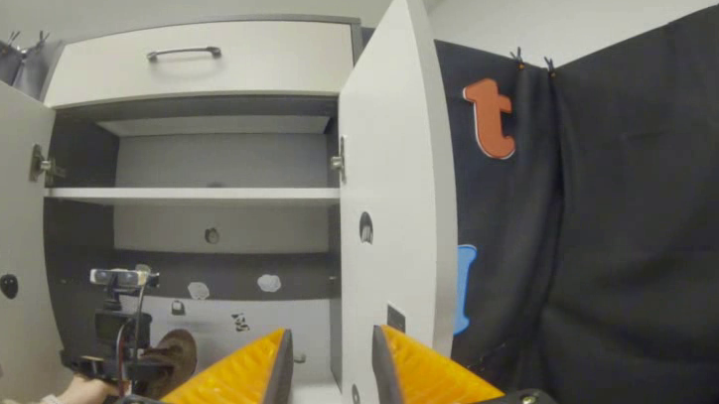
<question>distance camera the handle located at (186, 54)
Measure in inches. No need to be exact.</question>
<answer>15 inches.</answer>
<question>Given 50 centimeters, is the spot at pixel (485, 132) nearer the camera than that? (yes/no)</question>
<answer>No.</answer>
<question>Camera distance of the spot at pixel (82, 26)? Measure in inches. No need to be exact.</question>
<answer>49 inches.</answer>
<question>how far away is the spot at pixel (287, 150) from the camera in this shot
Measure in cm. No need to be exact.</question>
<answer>66 centimeters.</answer>
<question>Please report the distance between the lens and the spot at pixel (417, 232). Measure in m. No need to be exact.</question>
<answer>0.20 meters.</answer>
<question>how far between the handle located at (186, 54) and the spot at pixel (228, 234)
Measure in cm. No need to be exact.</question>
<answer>41 centimeters.</answer>
